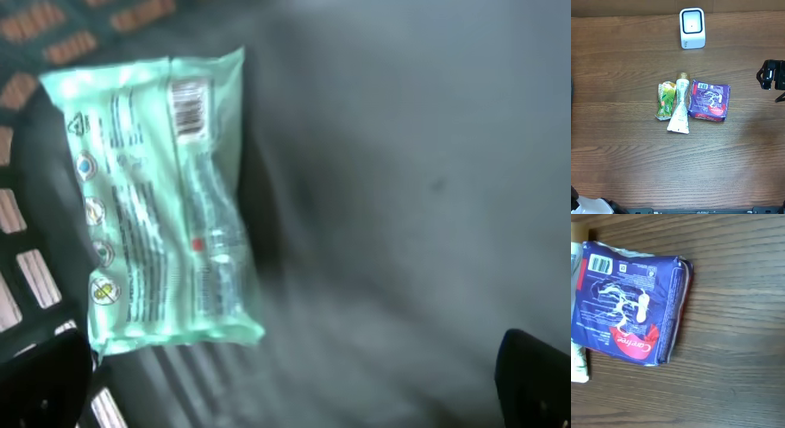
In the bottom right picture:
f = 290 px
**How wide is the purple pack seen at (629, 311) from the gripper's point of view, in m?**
approx. 0.13 meters

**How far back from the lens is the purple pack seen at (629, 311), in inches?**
approx. 13 inches

